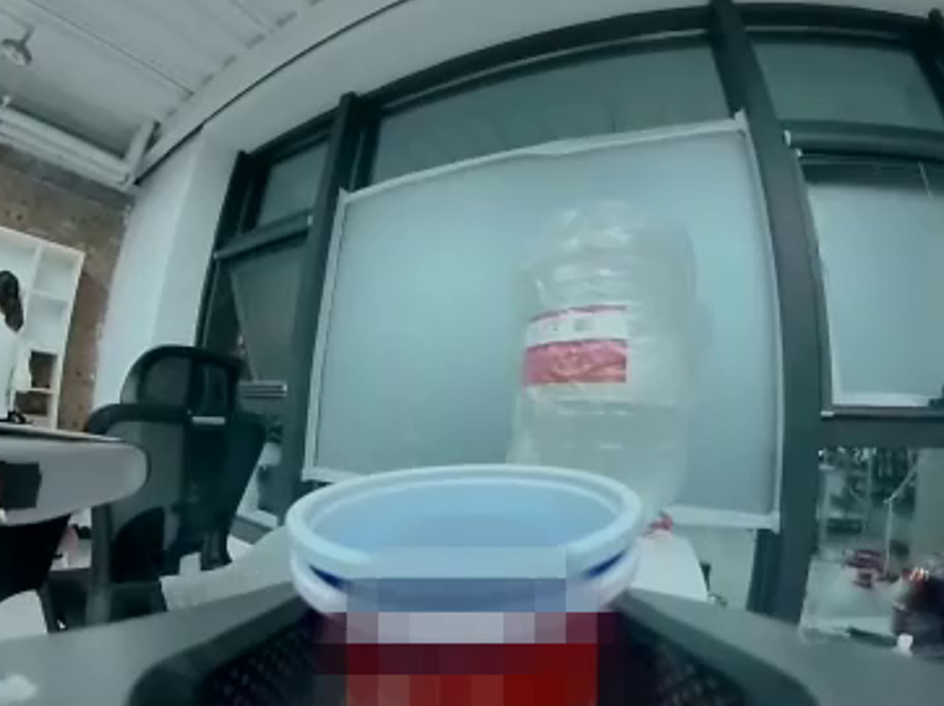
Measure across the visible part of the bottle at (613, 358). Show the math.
Real size ≈ 22.8 cm
Opposite edges: (526, 351), (697, 366)
Apparent size = √((697 − 526)² + (366 − 351)²) = 172 px
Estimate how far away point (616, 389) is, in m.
0.46
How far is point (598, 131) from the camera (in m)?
1.25
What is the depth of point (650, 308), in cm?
45.8
